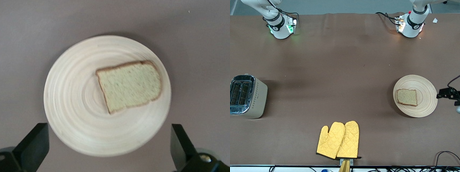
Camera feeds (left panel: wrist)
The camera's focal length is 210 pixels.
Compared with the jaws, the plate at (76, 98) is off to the left.
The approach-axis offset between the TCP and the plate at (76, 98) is 33.1 centimetres.
